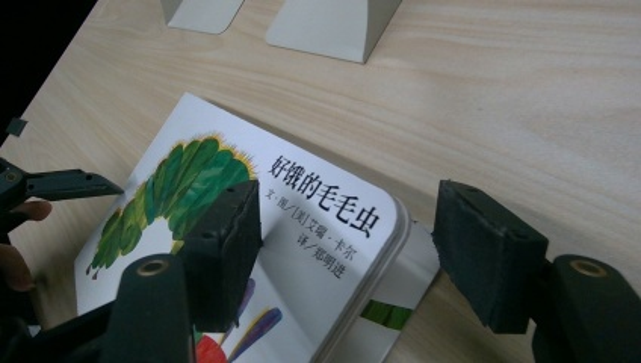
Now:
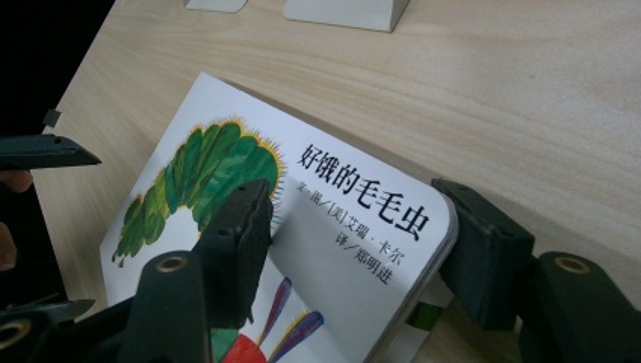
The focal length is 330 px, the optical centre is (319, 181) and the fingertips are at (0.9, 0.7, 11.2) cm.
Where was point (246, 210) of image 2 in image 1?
[232, 212]
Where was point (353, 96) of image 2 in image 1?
[329, 118]
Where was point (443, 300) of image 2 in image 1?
[412, 301]
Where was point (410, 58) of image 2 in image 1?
[380, 87]
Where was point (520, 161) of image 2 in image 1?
[471, 179]
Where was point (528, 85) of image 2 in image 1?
[477, 116]
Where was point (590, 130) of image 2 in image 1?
[523, 155]
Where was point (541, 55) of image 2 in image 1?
[487, 92]
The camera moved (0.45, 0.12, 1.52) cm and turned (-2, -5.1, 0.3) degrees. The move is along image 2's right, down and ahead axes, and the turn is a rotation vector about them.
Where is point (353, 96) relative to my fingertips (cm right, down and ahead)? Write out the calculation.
Match in image 1: (329, 118)
Lens distortion: small
With the camera's turn undone = (329, 118) rotated by (2, 5.1, -0.3) degrees = (358, 105)
Parallax in y = 105 − 96 = 9 px, too small to triangulate
Estimated depth ≈ 15.1 cm
Right of the camera = (x − centre x) × depth / focal length = (353 − 319) × 15.1 / 330 = 1.6 cm
Down from the camera = (y − centre y) × depth / focal length = (96 − 181) × 15.1 / 330 = -3.9 cm
Offset = (right, down, depth) − fingertips = (1.6, -3.9, 15.1) − (0.9, 0.7, 11.2) = (0.7, -4.6, 3.9) cm
Between the fingers? no
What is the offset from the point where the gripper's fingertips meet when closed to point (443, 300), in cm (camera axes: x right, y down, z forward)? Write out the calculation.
Match in image 1: (412, 301)
Lens distortion: small
With the camera's turn undone = (412, 301) rotated by (2, 5.1, -0.3) degrees = (444, 291)
Parallax in y = 291 − 300 = -9 px, too small to triangulate
Estimated depth ≈ 10.5 cm
Right of the camera = (x − centre x) × depth / focal length = (443 − 319) × 10.5 / 330 = 3.9 cm
Down from the camera = (y − centre y) × depth / focal length = (300 − 181) × 10.5 / 330 = 3.8 cm
Offset = (right, down, depth) − fingertips = (3.9, 3.8, 10.5) − (0.9, 0.7, 11.2) = (3.0, 3.1, -0.7) cm
Between the fingers? no
